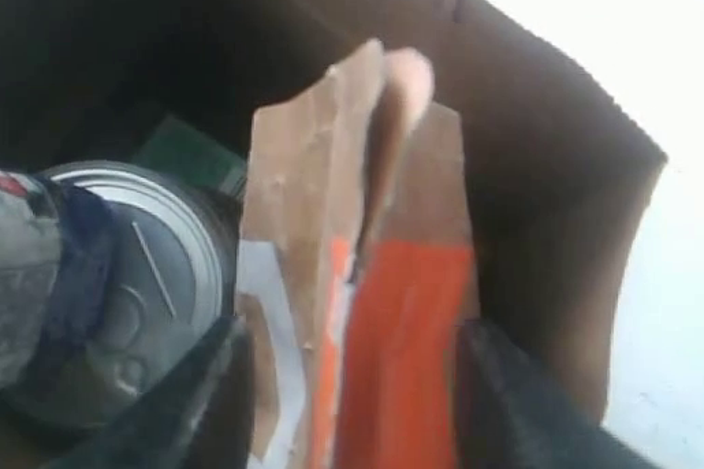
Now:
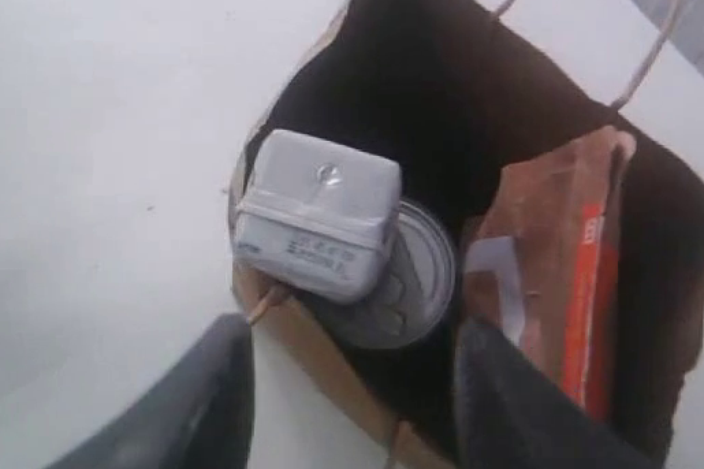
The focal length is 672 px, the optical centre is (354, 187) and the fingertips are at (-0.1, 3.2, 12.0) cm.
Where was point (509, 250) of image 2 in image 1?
[274, 267]
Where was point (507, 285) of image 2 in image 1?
[278, 325]
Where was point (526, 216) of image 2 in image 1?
[289, 212]
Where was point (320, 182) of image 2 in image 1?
out of view
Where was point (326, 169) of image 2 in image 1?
out of view
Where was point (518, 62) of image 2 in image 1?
out of view
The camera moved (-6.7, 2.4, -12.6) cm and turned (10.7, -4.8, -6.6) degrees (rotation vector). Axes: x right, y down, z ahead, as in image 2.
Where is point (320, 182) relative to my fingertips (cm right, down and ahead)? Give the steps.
In image 1: out of view, so can't triangulate
Depth ~ 22.1 cm
Right of the camera = (x - centre x) * depth / focal length = (320 - 354) * 22.1 / 672 = -1.1 cm
Down from the camera = (y - centre y) * depth / focal length = (182 - 187) * 22.1 / 672 = -0.2 cm
From the fingertips = (right, down, depth) - fingertips = (-1.1, -0.2, 22.1) - (-0.1, 3.2, 12.0) = (-1.0, -3.4, 10.1) cm
Is that point where the fingertips would close? no
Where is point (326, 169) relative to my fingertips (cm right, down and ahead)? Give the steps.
In image 1: out of view, so can't triangulate
Depth ~ 22.2 cm
Right of the camera = (x - centre x) * depth / focal length = (326 - 354) * 22.2 / 672 = -0.9 cm
Down from the camera = (y - centre y) * depth / focal length = (169 - 187) * 22.2 / 672 = -0.6 cm
From the fingertips = (right, down, depth) - fingertips = (-0.9, -0.6, 22.2) - (-0.1, 3.2, 12.0) = (-0.8, -3.8, 10.2) cm
Is that point where the fingertips would close? no
